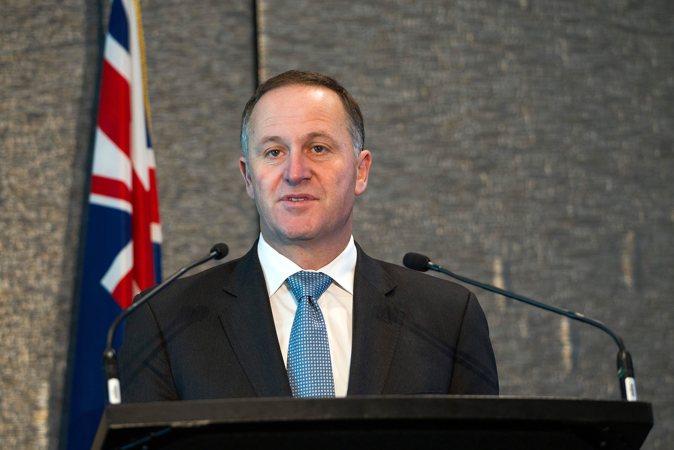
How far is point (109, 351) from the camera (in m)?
2.890
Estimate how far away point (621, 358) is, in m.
3.018
